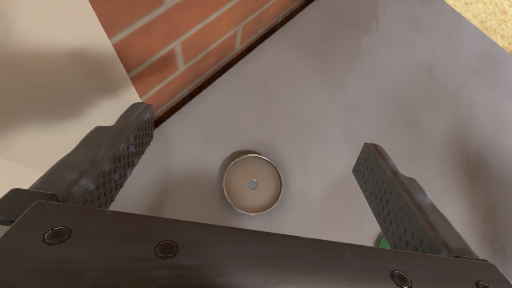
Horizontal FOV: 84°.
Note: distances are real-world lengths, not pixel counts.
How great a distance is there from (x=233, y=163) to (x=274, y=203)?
3.48 inches

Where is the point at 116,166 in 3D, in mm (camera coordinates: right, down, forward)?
(-51, 8, 104)

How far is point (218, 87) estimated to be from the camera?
494 millimetres

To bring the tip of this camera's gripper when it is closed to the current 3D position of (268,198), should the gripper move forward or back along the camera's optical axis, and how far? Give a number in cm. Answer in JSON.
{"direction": "forward", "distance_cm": 29.4}

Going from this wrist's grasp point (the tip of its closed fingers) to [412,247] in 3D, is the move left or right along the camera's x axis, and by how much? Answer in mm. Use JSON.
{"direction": "right", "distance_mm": 54}

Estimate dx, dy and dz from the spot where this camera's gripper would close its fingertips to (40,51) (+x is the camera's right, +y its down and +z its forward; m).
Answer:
(-0.178, -0.073, 0.080)

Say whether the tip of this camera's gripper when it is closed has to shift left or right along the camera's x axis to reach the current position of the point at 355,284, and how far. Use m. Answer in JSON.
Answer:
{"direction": "right", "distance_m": 0.019}

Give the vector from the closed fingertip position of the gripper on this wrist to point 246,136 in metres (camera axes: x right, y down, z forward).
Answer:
(-0.018, -0.010, 0.322)

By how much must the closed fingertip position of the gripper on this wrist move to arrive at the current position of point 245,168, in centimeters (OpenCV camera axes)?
(-1.9, 4.1, 30.2)

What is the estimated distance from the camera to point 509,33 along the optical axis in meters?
1.672

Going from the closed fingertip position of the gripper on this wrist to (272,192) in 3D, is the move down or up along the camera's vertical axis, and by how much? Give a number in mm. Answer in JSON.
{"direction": "down", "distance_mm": 79}

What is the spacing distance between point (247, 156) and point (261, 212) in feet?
0.292

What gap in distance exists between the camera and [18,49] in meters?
0.217

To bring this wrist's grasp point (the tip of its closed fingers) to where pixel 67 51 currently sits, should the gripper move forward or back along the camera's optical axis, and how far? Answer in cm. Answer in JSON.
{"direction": "forward", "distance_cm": 9.9}

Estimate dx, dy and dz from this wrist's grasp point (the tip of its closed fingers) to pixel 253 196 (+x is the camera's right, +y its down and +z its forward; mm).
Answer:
(-6, 84, 291)

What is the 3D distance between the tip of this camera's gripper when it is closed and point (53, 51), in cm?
20.9

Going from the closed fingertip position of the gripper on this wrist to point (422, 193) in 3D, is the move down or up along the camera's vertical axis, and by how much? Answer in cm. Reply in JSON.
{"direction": "down", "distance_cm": 2.3}

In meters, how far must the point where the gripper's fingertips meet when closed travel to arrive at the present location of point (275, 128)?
0.337

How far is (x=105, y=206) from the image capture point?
102 mm

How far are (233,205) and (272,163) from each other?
0.294ft
